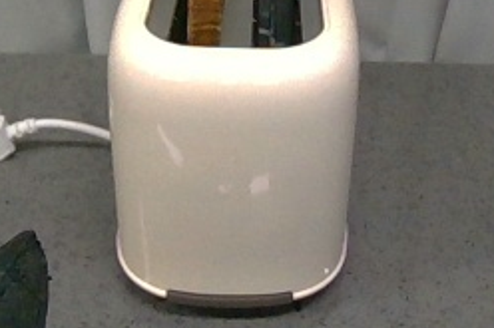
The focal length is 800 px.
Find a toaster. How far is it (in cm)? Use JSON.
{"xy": [232, 134], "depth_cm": 38.1}
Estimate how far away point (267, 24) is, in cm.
47.9
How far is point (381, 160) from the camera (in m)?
0.589
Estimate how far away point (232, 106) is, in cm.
37.4
